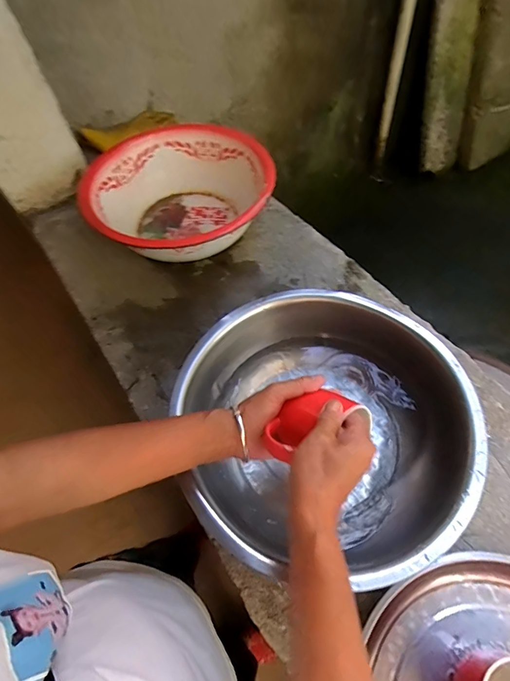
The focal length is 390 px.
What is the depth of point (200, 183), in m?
0.704
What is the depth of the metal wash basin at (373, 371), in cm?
51.6
